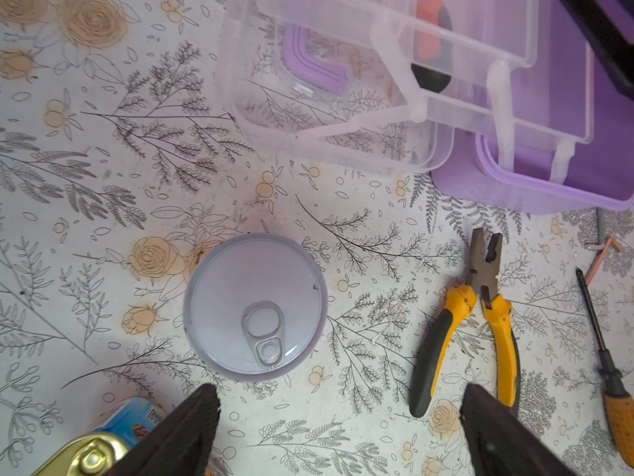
Q1. Suppose I rotate this shot 90° counterclockwise to make it portrait. Will the screwdriver at [612, 375] sit lower or higher in the frame than the pliers at [461, 300]?
A1. Higher.

Q2. To start with the rightmost of the two items in the image, which should the arm pick up, the pliers at [461, 300] or the screwdriver at [612, 375]?
A2. The screwdriver.

